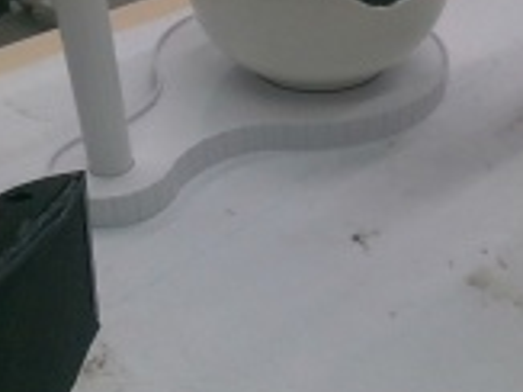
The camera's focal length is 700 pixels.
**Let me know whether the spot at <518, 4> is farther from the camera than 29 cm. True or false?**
true

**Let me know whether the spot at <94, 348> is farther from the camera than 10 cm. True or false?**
true

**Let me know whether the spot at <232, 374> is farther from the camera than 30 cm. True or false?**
false

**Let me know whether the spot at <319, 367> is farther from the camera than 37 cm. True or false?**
false

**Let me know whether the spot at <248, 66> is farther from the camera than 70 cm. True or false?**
false

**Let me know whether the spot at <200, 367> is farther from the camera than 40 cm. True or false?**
false

